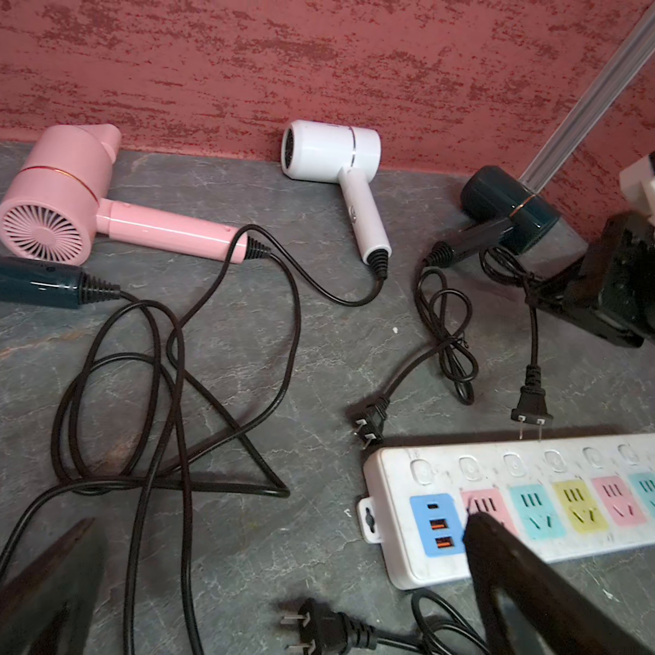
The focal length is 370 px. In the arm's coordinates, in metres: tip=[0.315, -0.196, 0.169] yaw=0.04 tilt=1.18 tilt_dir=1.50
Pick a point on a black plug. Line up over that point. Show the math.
Black plug: pixel (333, 633)
Going straight down, the gripper lands at: (215, 601)
Offset right in the picture ~ 0.065 m
Offset up in the picture ~ -0.015 m
Picture right, in the arm's axes = (cos(yaw), sin(yaw)) = (cos(0.04), sin(0.04)) = (0.999, 0.040)
Picture up, in the arm's axes = (-sin(yaw), cos(yaw)) = (-0.040, 0.999)
Move = offset right * picture right + offset up * picture up = 0.065 * (0.999, 0.040) + (-0.015) * (-0.040, 0.999) = (0.066, -0.012) m
Goal = tip + move = (0.315, -0.196) + (0.066, -0.012) = (0.381, -0.208) m
Distance to move = sqrt(0.066**2 + (-0.012)**2) = 0.067 m
Lined up before the move (within 0.02 m)? 0.067 >= 0.02, so no
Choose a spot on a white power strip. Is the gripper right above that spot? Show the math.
White power strip: pixel (588, 496)
Going straight down, the gripper lands at: (215, 601)
Offset right in the picture ~ 0.275 m
Offset up in the picture ~ 0.063 m
Picture right, in the arm's axes = (cos(yaw), sin(yaw)) = (cos(0.04), sin(0.04)) = (0.999, 0.040)
Picture up, in the arm's axes = (-sin(yaw), cos(yaw)) = (-0.040, 0.999)
Move = offset right * picture right + offset up * picture up = 0.275 * (0.999, 0.040) + 0.063 * (-0.040, 0.999) = (0.272, 0.074) m
Goal = tip + move = (0.315, -0.196) + (0.272, 0.074) = (0.587, -0.122) m
Distance to move = sqrt(0.272**2 + 0.074**2) = 0.282 m
Lined up (within 0.02 m)? 0.282 >= 0.02, so no
